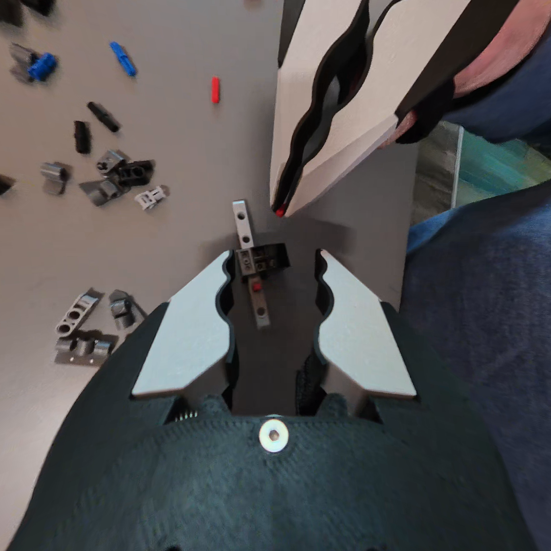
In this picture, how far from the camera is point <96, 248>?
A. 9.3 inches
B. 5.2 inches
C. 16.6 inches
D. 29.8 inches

B.

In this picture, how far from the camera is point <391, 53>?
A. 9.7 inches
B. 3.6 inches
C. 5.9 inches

B.

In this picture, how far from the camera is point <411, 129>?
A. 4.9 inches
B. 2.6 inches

A.

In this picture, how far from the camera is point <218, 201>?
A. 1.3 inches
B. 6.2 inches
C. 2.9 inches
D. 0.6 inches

B.

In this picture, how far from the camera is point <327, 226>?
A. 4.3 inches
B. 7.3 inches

B.

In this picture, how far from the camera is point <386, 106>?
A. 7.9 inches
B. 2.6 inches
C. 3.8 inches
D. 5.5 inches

C.

